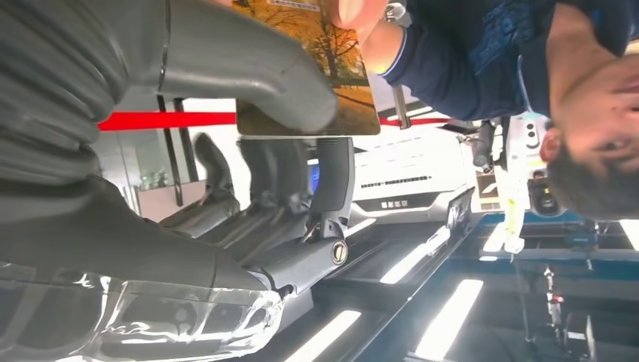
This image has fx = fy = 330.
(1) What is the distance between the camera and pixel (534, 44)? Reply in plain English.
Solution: Close to 501 mm.
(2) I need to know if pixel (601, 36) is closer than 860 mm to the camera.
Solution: Yes.
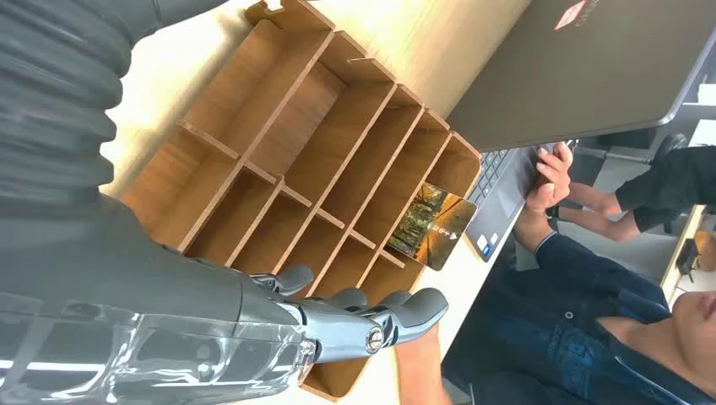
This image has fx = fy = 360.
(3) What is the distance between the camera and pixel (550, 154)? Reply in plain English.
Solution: Close to 601 mm.
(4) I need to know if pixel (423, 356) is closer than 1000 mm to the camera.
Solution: Yes.
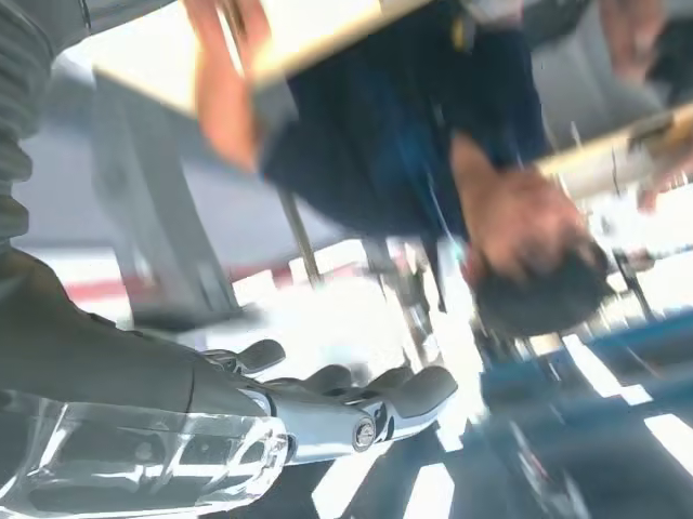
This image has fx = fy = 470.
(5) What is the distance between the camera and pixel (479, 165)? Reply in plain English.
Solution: Close to 737 mm.
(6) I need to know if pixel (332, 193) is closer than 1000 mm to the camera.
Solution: Yes.
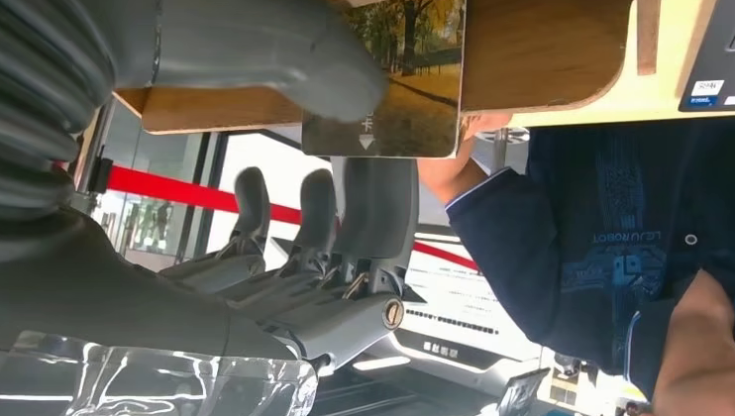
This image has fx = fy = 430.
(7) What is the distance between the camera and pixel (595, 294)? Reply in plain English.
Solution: Close to 531 mm.
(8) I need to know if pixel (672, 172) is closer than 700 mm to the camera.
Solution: Yes.
